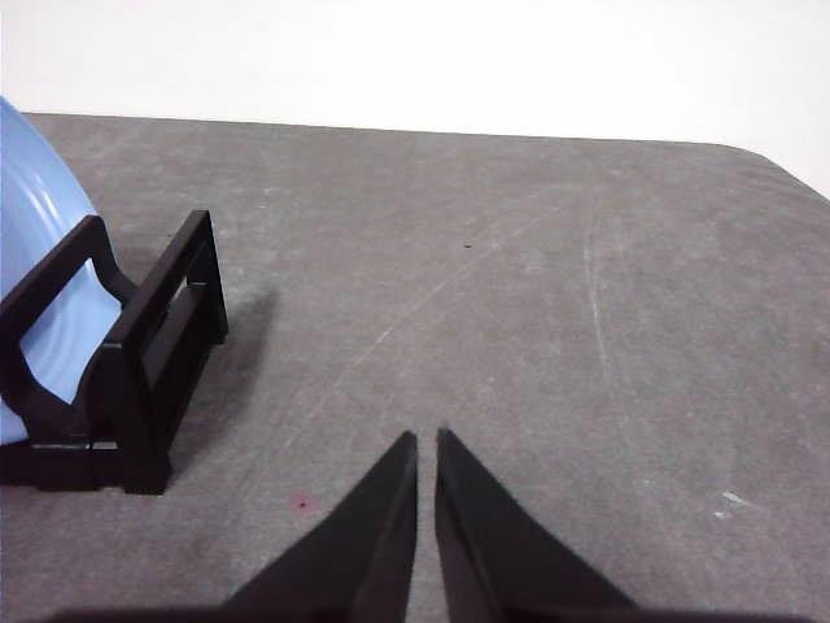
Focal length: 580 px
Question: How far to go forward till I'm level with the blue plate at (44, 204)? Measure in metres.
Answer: 0.20

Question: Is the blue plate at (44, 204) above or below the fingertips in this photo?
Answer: above

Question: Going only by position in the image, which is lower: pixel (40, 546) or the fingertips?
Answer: pixel (40, 546)

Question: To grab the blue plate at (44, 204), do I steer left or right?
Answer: left

